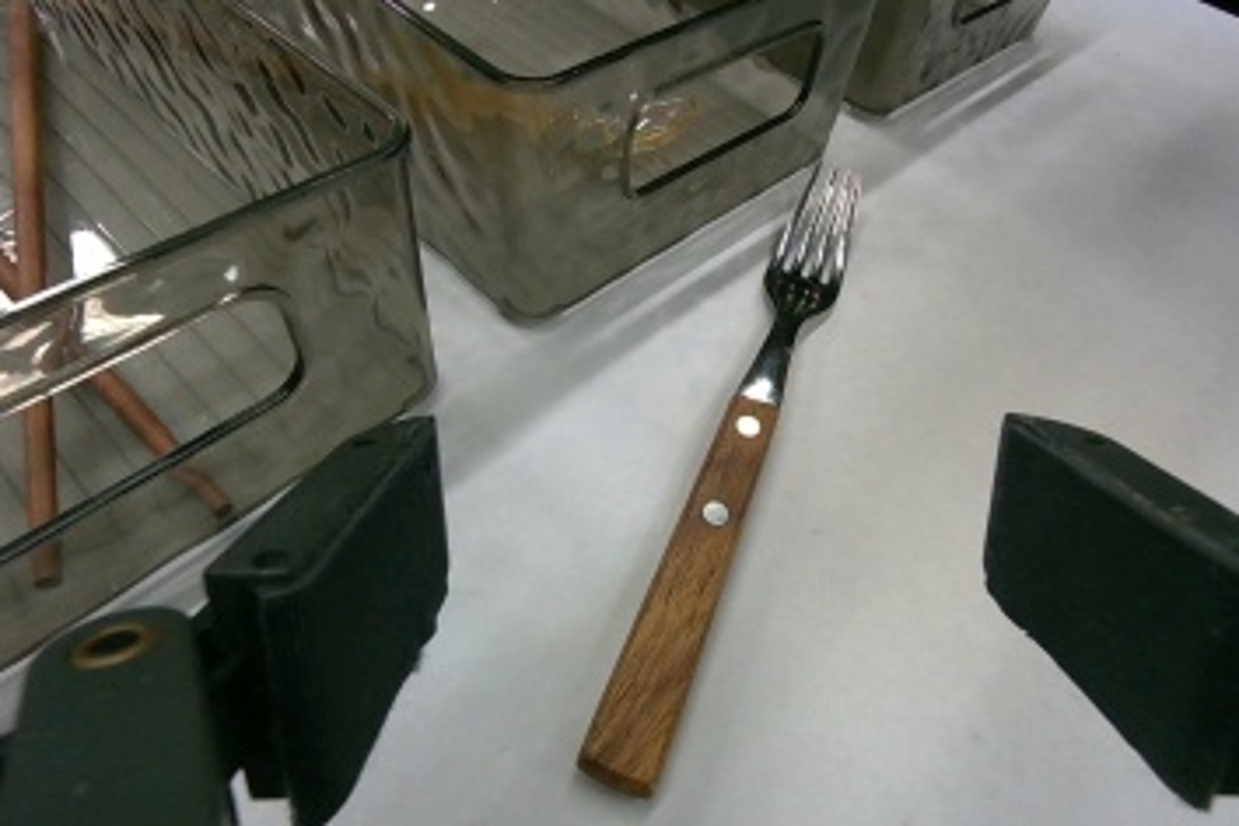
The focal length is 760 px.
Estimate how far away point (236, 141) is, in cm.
21.4
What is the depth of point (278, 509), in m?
0.07
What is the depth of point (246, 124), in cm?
20.1
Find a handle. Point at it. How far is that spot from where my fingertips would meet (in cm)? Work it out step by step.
Where the fingertips would meet: pixel (722, 457), depth ≈ 11.4 cm
Handle: pixel (635, 722), depth ≈ 14.8 cm
Ahead = object depth - fingertip depth = 14.8 - 11.4 = 3.4 cm
Right of the fingertips ≈ -1.4 cm
Down from the fingertips ≈ 5.4 cm
Distance = √(ahead² + right² + down²) = √(3.4² + (-1.4)² + 5.4²) = 6.5 cm
